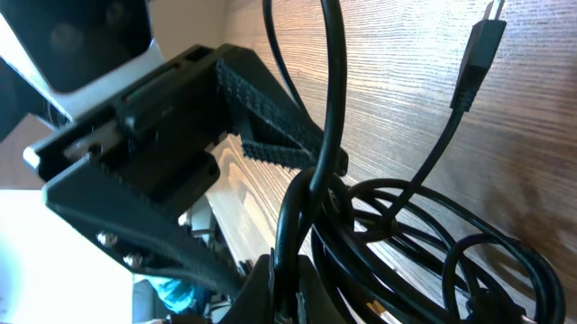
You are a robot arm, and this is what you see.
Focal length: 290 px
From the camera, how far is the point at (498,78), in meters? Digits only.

0.174

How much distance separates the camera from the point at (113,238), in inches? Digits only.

4.5

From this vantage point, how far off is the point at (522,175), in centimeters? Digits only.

16.2

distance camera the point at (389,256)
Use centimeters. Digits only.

24.7

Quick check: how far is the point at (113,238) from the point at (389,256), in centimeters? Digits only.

21.0

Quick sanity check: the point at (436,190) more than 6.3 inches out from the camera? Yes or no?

yes

